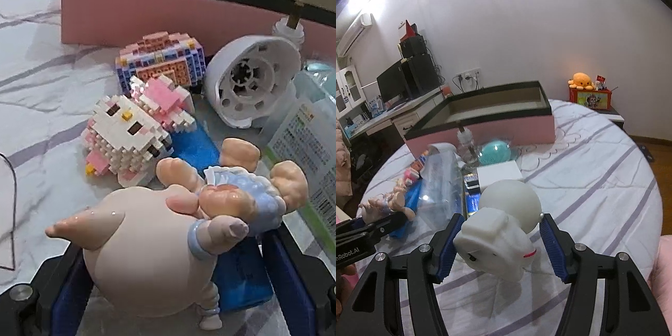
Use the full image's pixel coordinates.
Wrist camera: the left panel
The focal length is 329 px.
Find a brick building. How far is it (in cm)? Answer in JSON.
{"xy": [163, 58], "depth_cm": 17.2}
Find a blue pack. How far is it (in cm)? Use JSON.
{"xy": [198, 149], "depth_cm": 15.2}
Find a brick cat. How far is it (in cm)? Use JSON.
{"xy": [128, 133], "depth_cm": 14.0}
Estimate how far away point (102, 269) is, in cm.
8.3
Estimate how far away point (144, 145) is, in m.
0.137
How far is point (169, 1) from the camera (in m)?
0.204
